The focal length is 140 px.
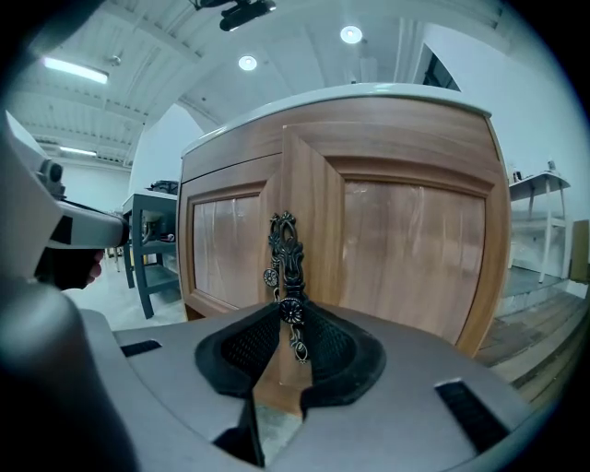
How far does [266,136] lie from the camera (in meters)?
0.169

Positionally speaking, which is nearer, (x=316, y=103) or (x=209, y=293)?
(x=316, y=103)

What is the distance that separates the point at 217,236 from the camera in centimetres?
21.8

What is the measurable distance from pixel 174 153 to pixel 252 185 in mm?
3910

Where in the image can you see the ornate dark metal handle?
(285,254)

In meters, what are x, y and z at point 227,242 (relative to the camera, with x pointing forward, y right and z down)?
(0.209, -0.105, 0.018)

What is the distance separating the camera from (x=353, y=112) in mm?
125

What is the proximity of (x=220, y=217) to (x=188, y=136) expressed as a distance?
431.7 centimetres

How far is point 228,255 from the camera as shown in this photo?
0.690 ft

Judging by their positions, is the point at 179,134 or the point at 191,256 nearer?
the point at 191,256

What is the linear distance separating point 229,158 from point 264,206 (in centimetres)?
11.0

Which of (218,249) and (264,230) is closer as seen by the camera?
(264,230)

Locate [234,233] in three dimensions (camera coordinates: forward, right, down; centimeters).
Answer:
(20.1, -8.9, 0.3)

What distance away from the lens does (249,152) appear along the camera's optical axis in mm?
181

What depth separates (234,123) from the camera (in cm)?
19.0

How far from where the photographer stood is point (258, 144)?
0.175 metres

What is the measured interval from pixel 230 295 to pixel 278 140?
0.251m

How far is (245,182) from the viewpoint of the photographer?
185 millimetres
